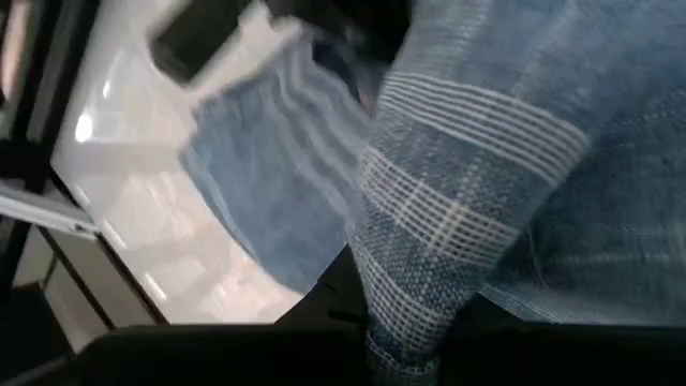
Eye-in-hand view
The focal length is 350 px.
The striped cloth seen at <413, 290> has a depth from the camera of 67 mm.
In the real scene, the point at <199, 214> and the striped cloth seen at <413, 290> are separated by 285 mm, point to point.
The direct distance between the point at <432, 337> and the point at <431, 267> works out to 13 mm.
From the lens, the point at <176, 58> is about 129 mm away.
